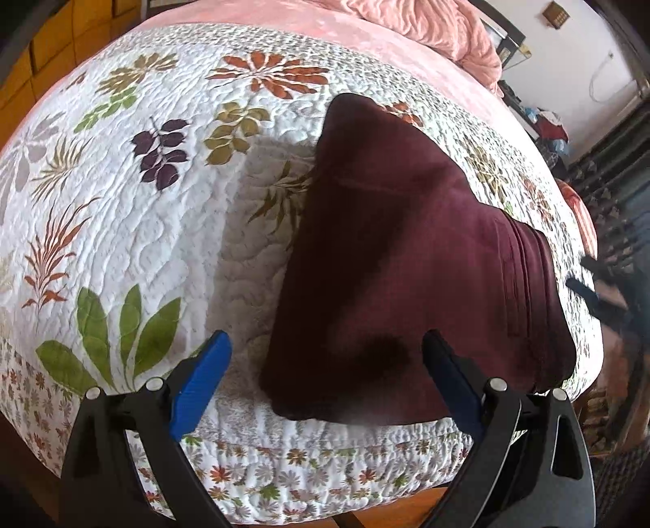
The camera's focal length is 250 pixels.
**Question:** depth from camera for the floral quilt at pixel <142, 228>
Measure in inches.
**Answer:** 5.6

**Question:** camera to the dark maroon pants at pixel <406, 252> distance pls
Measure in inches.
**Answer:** 5.1

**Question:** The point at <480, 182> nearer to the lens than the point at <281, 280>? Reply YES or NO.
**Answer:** NO

